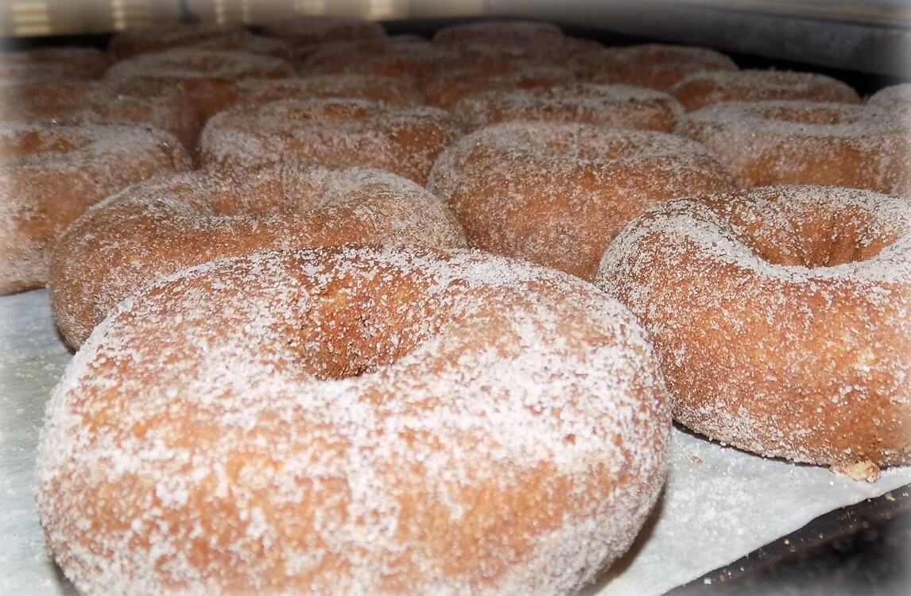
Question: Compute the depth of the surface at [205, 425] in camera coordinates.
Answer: Approx. 19.2 cm.

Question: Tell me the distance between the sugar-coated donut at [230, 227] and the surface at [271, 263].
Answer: Approx. 3.5 cm.

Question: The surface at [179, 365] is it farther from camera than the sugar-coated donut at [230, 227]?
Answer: No.

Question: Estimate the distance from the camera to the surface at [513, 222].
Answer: Approx. 28.5 cm.

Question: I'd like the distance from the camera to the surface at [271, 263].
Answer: Approx. 22.3 cm.

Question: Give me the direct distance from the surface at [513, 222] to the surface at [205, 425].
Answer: Approx. 11.4 cm.

